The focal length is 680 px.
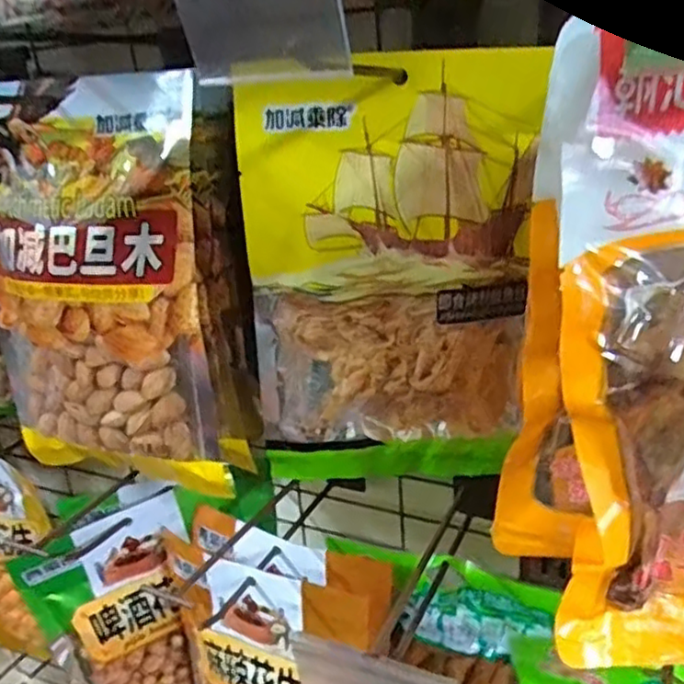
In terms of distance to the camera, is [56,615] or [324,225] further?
[56,615]

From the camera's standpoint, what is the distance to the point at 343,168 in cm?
35.2

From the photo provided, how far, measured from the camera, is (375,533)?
602 mm

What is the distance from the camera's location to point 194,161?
35.5cm

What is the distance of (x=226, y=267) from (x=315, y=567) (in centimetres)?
21.7

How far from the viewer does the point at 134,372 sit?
39.4 centimetres

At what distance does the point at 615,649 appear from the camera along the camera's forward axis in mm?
273

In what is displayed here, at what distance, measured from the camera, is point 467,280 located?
36.9 cm

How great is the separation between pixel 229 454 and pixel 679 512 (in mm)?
253

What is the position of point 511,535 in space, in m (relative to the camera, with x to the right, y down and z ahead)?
(0.086, 0.098, 0.342)

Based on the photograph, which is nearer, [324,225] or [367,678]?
[367,678]

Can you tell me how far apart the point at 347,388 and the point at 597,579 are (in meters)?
0.169

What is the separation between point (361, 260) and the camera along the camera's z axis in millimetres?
363

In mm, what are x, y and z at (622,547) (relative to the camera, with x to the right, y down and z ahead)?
(110, 80, 266)

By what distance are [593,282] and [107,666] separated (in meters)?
0.468

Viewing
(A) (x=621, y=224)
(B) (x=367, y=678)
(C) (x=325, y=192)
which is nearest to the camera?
(A) (x=621, y=224)

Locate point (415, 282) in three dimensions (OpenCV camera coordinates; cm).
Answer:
(3.9, -3.2, 36.5)

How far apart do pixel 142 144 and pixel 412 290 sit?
164 millimetres

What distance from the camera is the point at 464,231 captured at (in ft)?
1.178

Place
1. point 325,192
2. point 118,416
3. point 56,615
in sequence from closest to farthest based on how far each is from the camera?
point 325,192 → point 118,416 → point 56,615

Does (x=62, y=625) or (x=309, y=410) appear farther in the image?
(x=62, y=625)

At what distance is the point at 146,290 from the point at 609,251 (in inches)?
9.73

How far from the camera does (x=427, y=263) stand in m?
0.363
